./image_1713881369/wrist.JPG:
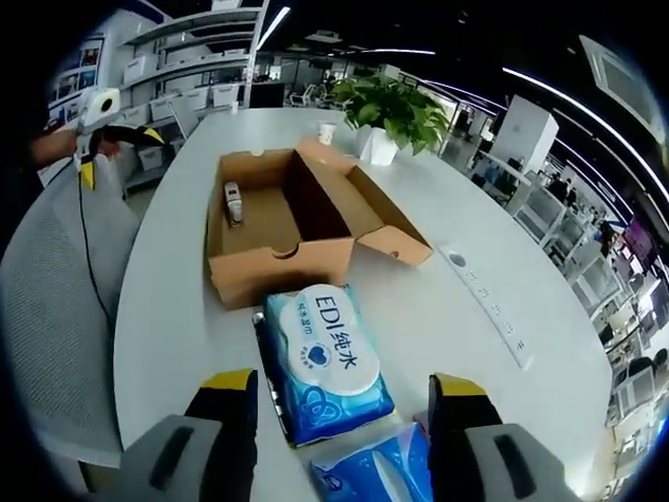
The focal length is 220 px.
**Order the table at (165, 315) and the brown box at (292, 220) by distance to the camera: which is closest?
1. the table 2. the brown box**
1

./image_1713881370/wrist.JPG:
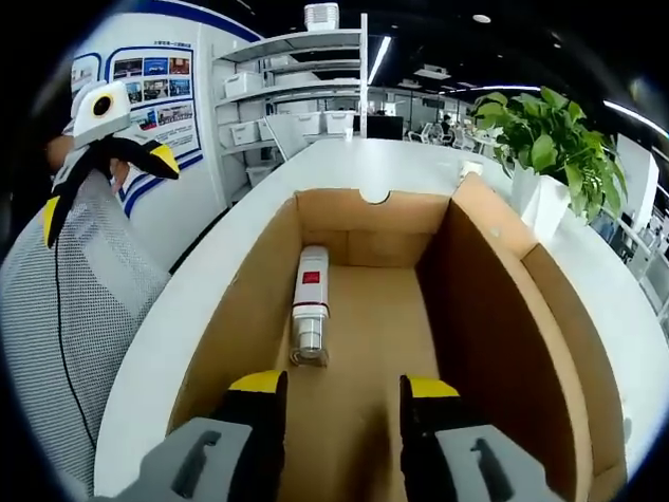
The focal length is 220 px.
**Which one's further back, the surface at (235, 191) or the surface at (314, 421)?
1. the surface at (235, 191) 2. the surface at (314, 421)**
1

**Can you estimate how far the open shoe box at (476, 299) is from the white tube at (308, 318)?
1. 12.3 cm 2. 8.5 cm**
1

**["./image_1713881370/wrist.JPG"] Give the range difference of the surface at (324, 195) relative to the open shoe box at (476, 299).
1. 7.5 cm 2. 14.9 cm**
1

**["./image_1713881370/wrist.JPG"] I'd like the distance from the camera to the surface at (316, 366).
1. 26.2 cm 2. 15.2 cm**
2

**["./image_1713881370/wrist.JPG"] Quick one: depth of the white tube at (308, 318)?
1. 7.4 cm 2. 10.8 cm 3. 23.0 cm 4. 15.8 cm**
4

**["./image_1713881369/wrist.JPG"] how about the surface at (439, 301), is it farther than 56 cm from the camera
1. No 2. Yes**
1

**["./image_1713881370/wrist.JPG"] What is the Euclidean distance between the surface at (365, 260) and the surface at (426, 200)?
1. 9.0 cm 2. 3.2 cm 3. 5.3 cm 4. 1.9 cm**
1

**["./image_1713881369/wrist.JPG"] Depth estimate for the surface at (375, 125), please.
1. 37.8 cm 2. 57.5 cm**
2

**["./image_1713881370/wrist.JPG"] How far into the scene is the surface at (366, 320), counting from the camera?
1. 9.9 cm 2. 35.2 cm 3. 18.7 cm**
3

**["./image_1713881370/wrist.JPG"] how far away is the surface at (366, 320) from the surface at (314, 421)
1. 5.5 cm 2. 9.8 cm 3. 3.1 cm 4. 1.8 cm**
2

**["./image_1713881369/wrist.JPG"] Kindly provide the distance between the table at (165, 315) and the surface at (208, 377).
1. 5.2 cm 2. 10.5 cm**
2

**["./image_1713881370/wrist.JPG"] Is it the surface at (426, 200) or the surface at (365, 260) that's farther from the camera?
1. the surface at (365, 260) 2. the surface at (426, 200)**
1

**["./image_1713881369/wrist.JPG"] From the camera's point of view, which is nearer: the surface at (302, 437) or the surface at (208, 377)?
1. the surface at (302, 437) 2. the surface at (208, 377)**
1

